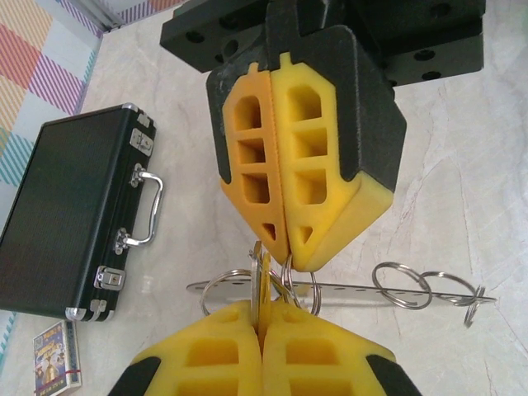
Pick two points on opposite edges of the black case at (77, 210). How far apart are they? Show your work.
Real span ≈ 29.0 cm
Edges: (45, 315), (109, 108)
Span in pixels = √((109 − 45)² + (315 − 108)²) = 217 px
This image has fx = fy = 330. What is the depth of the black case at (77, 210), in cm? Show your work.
Depth = focal length × real span / span in pixels = 330 × 29.0 / 217 = 44.1 cm
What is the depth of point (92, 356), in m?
0.415
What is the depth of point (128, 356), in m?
0.393
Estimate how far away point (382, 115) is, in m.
0.096
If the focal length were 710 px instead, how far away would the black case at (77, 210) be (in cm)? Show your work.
Depth = focal length × real span / span in pixels = 710 × 29.0 / 217 = 94.9 cm
